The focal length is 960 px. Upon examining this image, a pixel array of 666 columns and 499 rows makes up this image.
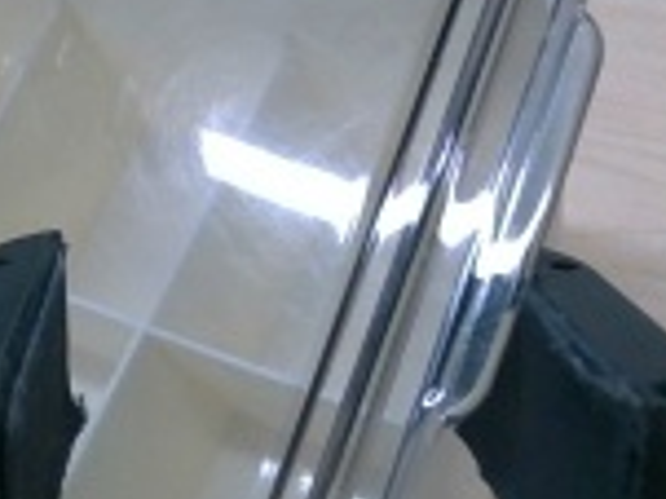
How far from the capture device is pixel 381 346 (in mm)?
94

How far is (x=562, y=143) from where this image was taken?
0.101 m

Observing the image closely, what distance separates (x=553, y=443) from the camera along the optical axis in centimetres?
8.7

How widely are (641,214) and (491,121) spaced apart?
11.6cm

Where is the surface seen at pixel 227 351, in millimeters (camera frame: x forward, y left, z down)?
(163, 18, 17)

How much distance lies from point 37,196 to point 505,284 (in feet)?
0.464

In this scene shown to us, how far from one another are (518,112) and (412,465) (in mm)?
37

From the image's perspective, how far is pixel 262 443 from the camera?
196 mm

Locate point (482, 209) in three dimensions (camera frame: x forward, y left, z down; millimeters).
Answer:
(97, -14, -4)

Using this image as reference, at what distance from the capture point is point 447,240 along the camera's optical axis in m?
0.096

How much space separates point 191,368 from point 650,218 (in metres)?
0.100

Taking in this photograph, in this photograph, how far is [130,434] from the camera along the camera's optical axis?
0.168 metres

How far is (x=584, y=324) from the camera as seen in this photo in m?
0.088

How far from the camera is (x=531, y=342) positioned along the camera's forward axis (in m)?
0.090

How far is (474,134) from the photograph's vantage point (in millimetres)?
99

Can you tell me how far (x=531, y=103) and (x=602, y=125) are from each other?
12.3 centimetres

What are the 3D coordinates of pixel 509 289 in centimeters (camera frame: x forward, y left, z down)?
(9.4, -1.6, 0.4)

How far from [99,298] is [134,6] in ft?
0.199
